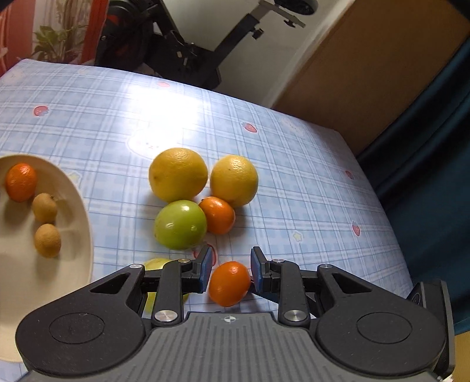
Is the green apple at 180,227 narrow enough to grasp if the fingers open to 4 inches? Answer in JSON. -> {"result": true}
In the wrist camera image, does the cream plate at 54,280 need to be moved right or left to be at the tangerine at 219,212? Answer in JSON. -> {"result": "right"}
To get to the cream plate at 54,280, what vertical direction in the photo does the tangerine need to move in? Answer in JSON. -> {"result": "down"}
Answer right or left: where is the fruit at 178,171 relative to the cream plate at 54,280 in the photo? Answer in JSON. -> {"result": "right"}
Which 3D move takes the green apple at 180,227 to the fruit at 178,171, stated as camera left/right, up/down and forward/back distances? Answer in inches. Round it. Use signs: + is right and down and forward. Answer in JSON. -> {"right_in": 0, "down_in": -2, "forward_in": 1}
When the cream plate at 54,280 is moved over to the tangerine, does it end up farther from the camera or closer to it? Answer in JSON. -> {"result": "farther"}
